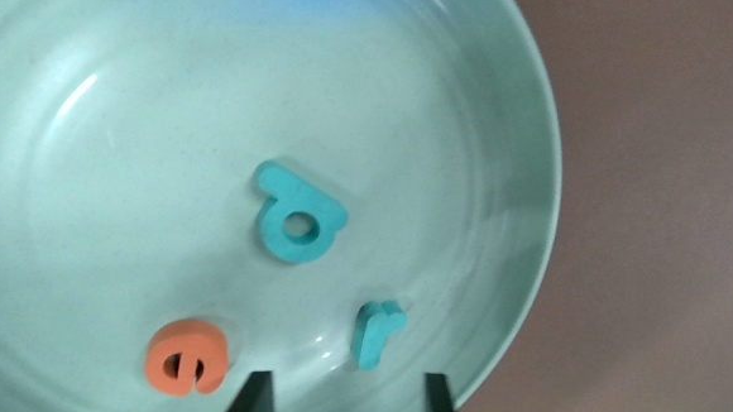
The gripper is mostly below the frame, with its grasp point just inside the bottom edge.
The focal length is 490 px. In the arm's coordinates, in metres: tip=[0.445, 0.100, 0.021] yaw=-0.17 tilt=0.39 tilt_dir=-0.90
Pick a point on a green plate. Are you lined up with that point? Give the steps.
Green plate: at (507, 82)
Spot straight below the gripper: (336, 361)
Offset right in the picture ~ 0.054 m
Offset up in the picture ~ 0.101 m
Picture right, in the arm's axes = (cos(yaw), sin(yaw)) = (cos(-0.17), sin(-0.17)) = (0.986, -0.169)
Picture up, in the arm's axes = (-sin(yaw), cos(yaw)) = (0.169, 0.986)
Move = offset right * picture right + offset up * picture up = 0.054 * (0.986, -0.169) + 0.101 * (0.169, 0.986) = (0.070, 0.090) m
Target = tip + move = (0.445, 0.100) + (0.070, 0.090) = (0.515, 0.190) m
Distance to move = sqrt(0.070**2 + 0.090**2) = 0.114 m
Lined up (within 0.02 m)? 0.114 >= 0.02, so no
